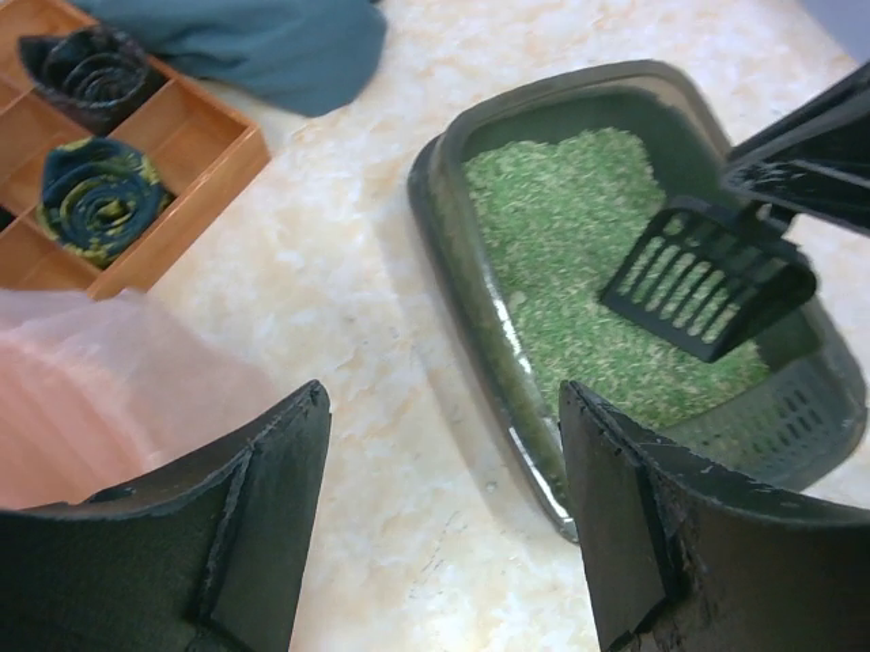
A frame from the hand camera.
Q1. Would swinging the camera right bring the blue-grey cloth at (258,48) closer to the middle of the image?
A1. no

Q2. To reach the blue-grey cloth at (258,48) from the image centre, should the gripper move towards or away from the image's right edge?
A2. away from

